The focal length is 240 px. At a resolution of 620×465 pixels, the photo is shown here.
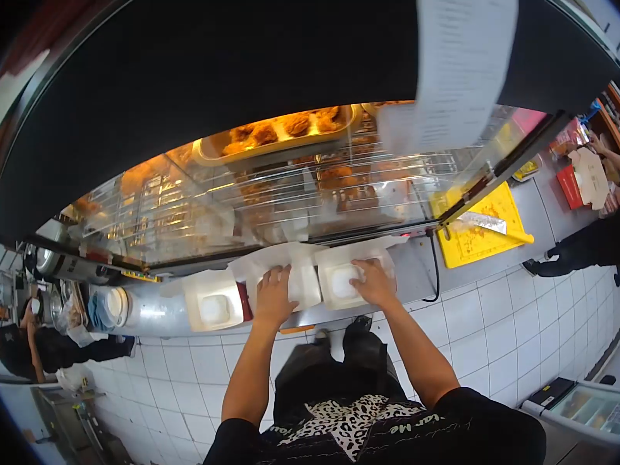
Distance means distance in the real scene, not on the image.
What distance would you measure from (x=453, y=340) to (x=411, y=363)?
4.024 ft

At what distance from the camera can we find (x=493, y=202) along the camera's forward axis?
2.022 ft

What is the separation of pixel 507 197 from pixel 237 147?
0.839 meters

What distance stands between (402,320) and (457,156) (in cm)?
34.9

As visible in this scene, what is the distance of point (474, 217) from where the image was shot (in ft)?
1.975

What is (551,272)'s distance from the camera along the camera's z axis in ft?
3.834

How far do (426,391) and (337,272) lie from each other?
14.90 inches

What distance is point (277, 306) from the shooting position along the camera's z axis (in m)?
0.502

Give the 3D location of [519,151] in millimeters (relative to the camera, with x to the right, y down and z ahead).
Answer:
(285, -112, 217)

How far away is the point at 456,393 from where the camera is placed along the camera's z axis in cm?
27.3

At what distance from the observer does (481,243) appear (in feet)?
1.922

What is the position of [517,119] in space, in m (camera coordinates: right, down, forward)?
(0.285, -0.158, 0.206)

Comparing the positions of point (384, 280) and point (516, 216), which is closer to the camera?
point (384, 280)

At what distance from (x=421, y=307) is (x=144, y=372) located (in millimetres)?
2430

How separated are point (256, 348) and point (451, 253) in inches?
22.42

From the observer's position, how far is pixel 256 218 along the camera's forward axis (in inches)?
23.12

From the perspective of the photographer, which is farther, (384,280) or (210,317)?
(210,317)

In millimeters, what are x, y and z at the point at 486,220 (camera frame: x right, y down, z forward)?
(547, -37, 594)

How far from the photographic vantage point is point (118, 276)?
0.747 meters

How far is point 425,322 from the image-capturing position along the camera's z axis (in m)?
1.319
